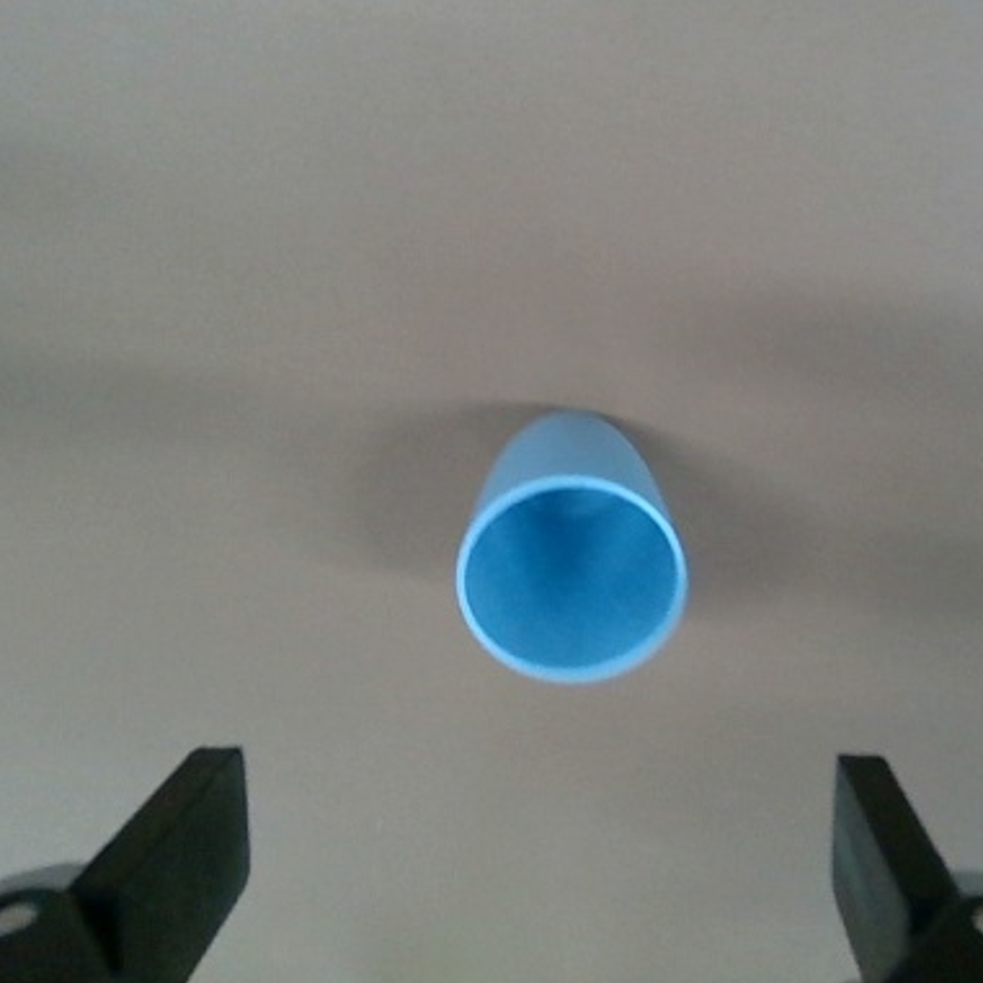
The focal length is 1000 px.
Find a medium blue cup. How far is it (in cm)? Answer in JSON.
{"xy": [571, 576], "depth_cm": 40.3}
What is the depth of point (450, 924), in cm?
53.0
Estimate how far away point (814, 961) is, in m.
0.543
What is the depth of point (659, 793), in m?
0.502
